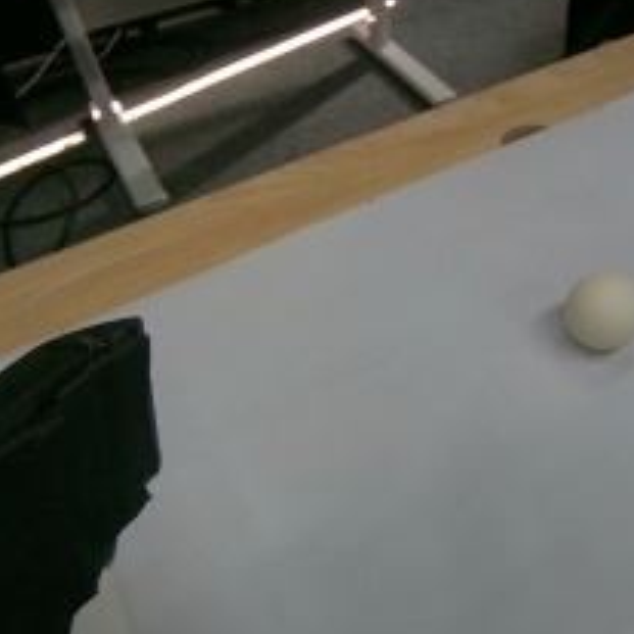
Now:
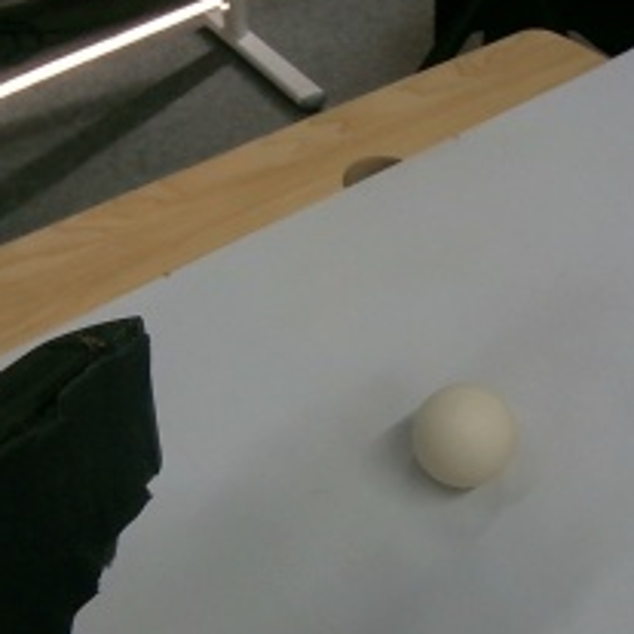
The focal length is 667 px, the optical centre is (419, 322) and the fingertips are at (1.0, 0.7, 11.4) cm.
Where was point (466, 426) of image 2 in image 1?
[606, 298]
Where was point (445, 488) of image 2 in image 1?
[589, 350]
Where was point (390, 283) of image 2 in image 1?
[541, 213]
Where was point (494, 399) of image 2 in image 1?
[630, 282]
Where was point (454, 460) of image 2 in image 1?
[597, 324]
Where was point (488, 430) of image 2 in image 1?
[624, 303]
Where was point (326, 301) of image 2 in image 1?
[491, 224]
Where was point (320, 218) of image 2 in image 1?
[485, 165]
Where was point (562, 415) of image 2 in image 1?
out of view
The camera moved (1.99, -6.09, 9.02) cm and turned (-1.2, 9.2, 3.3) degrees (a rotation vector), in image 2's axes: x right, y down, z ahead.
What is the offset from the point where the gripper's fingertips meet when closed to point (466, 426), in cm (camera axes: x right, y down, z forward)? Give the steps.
In image 1: (606, 298)
Lens distortion: small
With the camera's turn undone = (606, 298) rotated by (1.2, -9.2, -3.3) degrees = (493, 278)
Shift in y = 278 - 426 = -148 px
Pixels from centre = 278 - 322 = -44 px
Depth = (focal length * move down - pixels from centre * move ahead) / shift = (667 * (-6.09) - (-44) * 9.02) / (-148) = (-4062.03 - (-396.88)) / (-148) = -3665.15 / (-148) = 24.8 cm
Right of the camera = (x - centre x) * depth / focal length = (466 - 419) * 24.8 / 667 = 1.7 cm
Down from the camera = (y - centre y) * depth / focal length = (426 - 322) * 24.8 / 667 = 3.9 cm
Offset = (right, down, depth) - fingertips = (1.7, 3.9, 24.8) - (1.0, 0.7, 11.4) = (0.7, 3.2, 13.4) cm
Is that point where the fingertips would close? no
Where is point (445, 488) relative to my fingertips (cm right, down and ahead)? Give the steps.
In image 1: (589, 350)
Lens distortion: small
With the camera's turn undone = (589, 350) rotated by (1.2, -9.2, -3.3) degrees = (479, 329)
Shift in y = 329 - 488 = -159 px
Pixels from centre = 329 - 322 = 7 px
Depth = (focal length * move down - pixels from centre * move ahead) / shift = (667 * (-6.09) - 7 * 9.02) / (-159) = (-4062.03 - 63.14) / (-159) = -4125.17 / (-159) = 25.9 cm
Right of the camera = (x - centre x) * depth / focal length = (445 - 419) * 25.9 / 667 = 1.0 cm
Down from the camera = (y - centre y) * depth / focal length = (488 - 322) * 25.9 / 667 = 6.4 cm
Offset = (right, down, depth) - fingertips = (1.0, 6.4, 25.9) - (1.0, 0.7, 11.4) = (0.0, 5.7, 14.5) cm
Is that point where the fingertips would close? no
